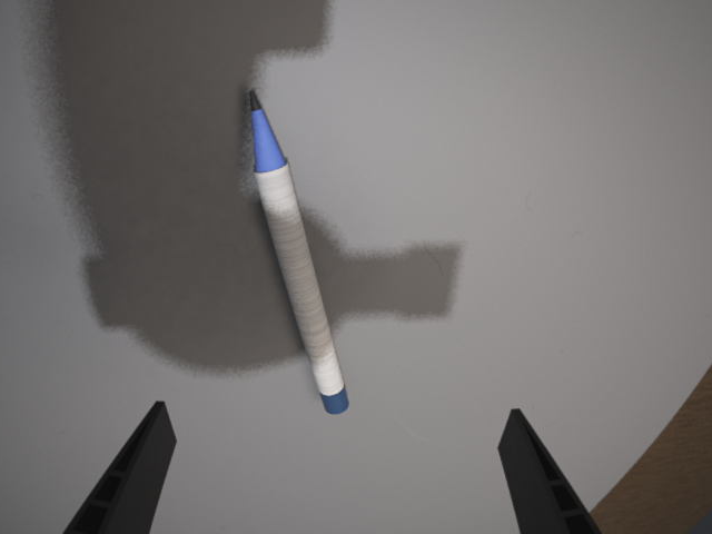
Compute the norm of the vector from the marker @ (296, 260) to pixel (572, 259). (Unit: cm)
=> About 12.6 cm apart.
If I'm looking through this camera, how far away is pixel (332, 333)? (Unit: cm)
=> That's 19.5 cm.
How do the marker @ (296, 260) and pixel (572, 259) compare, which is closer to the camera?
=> The marker @ (296, 260) is nearer.
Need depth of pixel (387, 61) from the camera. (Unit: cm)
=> Maybe 14.3 cm.
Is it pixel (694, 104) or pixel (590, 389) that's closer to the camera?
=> Going with pixel (694, 104).
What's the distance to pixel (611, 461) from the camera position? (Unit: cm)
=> 30.3 cm or so.
